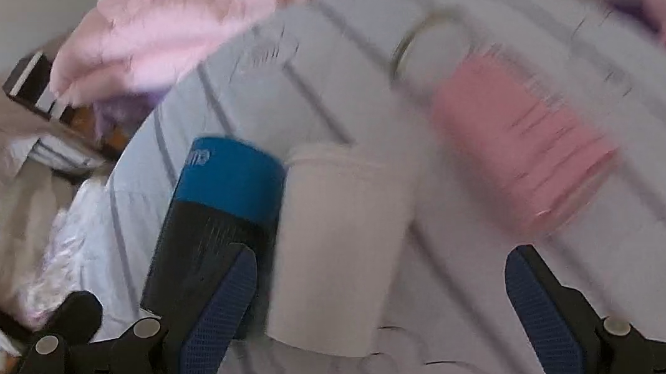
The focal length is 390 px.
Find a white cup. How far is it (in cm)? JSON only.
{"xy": [333, 246], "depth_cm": 16.1}
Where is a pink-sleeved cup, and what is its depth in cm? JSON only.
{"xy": [504, 128], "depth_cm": 17.3}
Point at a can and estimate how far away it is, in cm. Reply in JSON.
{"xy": [212, 214], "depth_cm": 18.2}
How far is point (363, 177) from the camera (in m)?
0.17
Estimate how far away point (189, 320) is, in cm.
7.4
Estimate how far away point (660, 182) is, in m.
0.19
